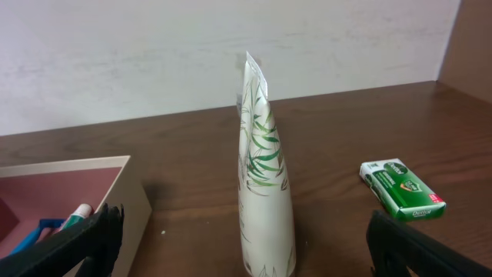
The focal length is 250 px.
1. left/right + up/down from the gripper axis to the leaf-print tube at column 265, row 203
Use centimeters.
right by 1.5 centimetres; down by 4.4 centimetres
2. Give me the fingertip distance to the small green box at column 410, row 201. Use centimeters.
26.0 centimetres
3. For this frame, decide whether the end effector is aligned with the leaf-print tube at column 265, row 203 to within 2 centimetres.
no
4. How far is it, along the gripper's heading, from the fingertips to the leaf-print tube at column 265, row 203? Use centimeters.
6.9 centimetres
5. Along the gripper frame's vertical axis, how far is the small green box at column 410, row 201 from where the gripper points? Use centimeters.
down by 10.7 centimetres
